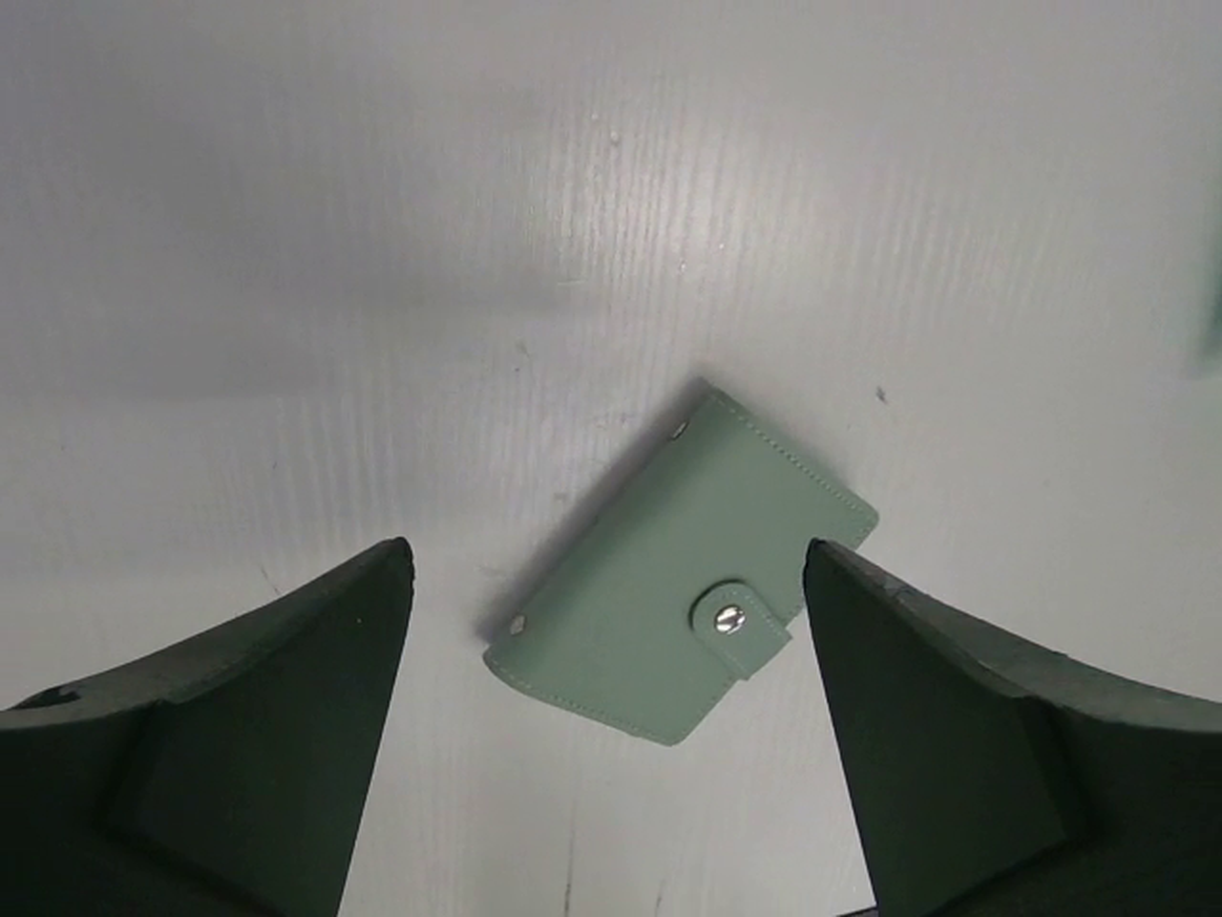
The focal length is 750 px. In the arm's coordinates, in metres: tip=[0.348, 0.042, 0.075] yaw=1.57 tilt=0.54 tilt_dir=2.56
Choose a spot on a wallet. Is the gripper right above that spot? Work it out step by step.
Wallet: pixel (673, 600)
Spot straight below the gripper: (537, 440)
Offset right in the image ≈ 0.035 m
Offset up in the image ≈ -0.049 m
Image right, in the arm's axes = (cos(yaw), sin(yaw)) = (cos(1.57), sin(1.57)) = (0.001, 1.000)
Image up, in the arm's axes = (-sin(yaw), cos(yaw)) = (-1.000, 0.001)
Move = offset right × image right + offset up × image up = 0.035 × (0.001, 1.000) + (-0.049) × (-1.000, 0.001) = (0.049, 0.035) m
New position = tip + move = (0.348, 0.042) + (0.049, 0.035) = (0.397, 0.077) m
Length of the move = √(0.049² + 0.035²) = 0.060 m
Lined up (within 0.02 m)? 0.060 ≥ 0.02, so no
